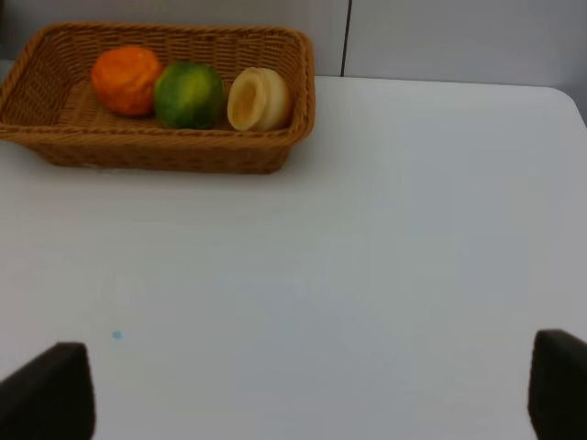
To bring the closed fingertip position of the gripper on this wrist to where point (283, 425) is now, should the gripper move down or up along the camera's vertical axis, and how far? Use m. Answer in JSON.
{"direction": "down", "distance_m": 0.107}

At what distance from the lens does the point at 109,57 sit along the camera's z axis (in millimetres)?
556

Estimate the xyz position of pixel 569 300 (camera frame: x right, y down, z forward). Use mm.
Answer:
(225, 62, 454)

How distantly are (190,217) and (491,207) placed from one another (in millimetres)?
281

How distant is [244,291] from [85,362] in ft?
1.101

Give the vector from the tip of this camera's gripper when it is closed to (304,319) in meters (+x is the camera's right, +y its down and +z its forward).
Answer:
(0.005, 0.045, 0.317)

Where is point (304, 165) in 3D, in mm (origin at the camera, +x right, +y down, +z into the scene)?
(12, -59, 559)

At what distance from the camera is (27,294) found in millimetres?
446

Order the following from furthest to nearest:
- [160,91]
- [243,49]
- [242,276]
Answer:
[243,49] → [160,91] → [242,276]

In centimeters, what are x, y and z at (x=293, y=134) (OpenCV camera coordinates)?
(0.1, -7.9, 48.7)

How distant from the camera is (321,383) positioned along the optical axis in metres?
0.400

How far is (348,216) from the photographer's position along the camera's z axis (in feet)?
1.678

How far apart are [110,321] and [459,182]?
34.6cm

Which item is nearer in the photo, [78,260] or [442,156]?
[78,260]

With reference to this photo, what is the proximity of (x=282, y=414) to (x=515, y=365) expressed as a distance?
177 millimetres

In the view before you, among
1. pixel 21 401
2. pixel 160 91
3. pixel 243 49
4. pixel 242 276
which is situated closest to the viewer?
pixel 21 401

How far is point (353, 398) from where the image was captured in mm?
393

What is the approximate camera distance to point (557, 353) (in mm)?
107

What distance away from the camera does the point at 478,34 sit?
0.606 m

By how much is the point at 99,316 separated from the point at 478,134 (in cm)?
42.2

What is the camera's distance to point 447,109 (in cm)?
62.7

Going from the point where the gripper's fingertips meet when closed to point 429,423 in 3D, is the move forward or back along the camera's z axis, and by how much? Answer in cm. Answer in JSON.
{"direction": "forward", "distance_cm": 26.3}

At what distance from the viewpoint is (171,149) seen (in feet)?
1.642

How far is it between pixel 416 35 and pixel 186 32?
0.250 metres

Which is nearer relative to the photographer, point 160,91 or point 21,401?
point 21,401

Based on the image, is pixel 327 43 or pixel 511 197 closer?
pixel 511 197

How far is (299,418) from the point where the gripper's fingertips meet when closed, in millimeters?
283
